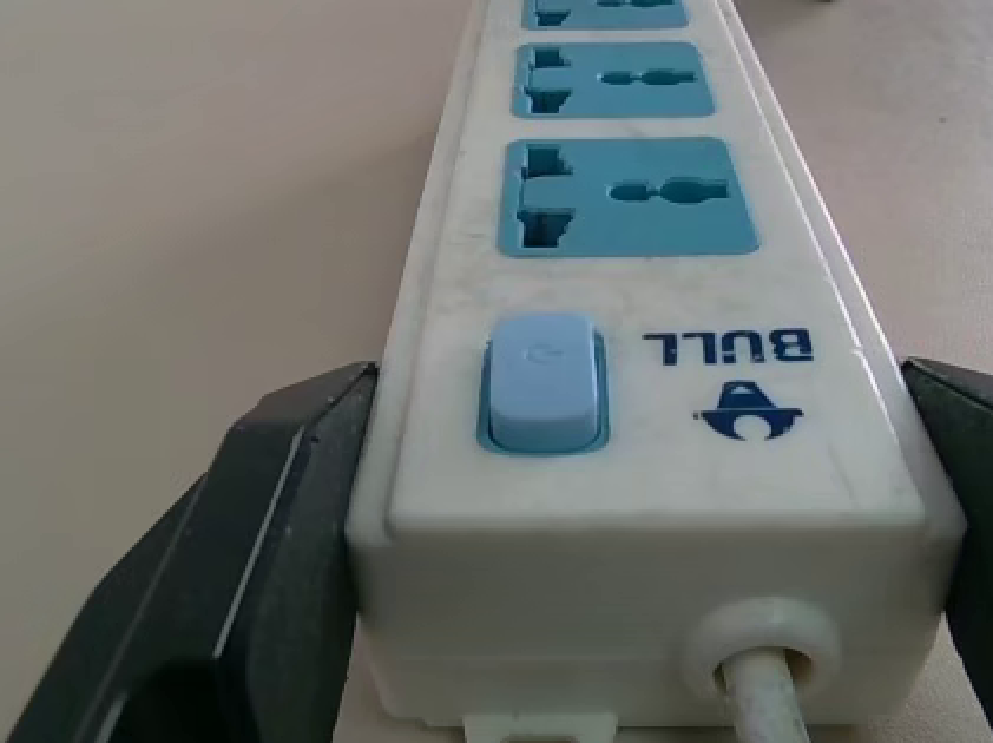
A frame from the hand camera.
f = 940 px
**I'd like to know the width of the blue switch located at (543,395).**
0.5 in

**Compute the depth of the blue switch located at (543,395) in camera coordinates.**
3.5 in

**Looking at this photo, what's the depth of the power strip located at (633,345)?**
4.0 in

